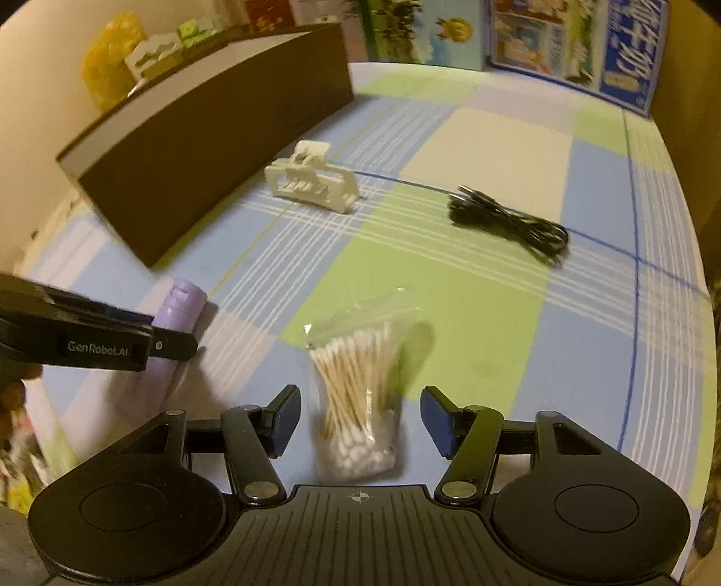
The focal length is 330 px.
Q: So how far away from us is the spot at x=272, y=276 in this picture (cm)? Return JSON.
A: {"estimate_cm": 24.2}
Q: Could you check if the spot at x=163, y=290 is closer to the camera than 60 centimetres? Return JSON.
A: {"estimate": true}
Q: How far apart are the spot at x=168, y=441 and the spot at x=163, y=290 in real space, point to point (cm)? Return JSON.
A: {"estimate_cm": 22.6}
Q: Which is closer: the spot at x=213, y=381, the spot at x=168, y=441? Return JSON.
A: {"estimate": "spot at x=168, y=441"}
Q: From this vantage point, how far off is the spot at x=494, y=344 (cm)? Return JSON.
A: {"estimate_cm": 18.9}
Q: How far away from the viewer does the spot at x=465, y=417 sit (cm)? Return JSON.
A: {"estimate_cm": 10.1}
